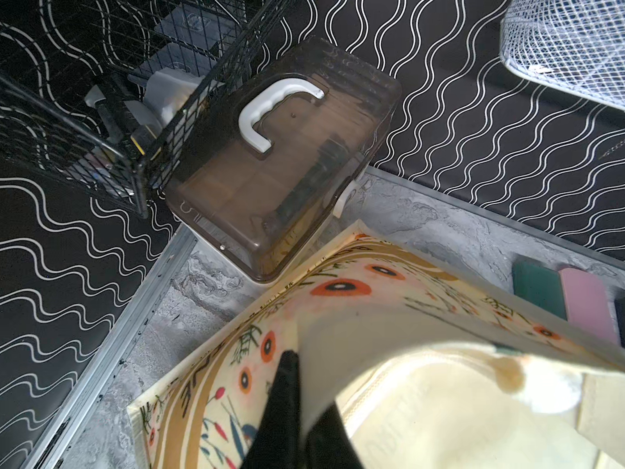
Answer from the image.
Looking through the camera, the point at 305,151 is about 31.3 centimetres away.
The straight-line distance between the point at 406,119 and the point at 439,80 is 8.2 centimetres.
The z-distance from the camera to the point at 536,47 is 23.8 centimetres.
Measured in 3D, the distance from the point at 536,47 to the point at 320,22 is 29.9 centimetres.
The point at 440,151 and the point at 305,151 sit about 32.9 centimetres from each other.
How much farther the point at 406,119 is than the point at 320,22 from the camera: 8.1 centimetres.
